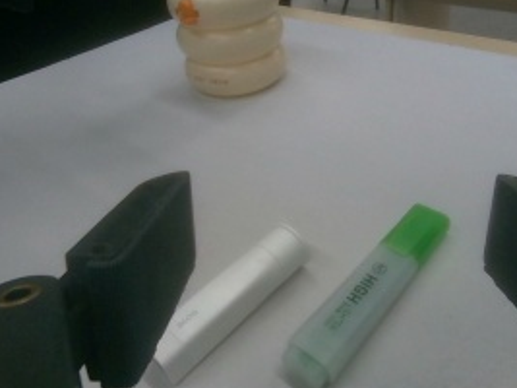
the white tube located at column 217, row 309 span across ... 2.3 centimetres
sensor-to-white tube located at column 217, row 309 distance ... 19.3 centimetres
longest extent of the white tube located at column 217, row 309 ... 8.5 centimetres
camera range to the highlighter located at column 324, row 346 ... 17.9 centimetres
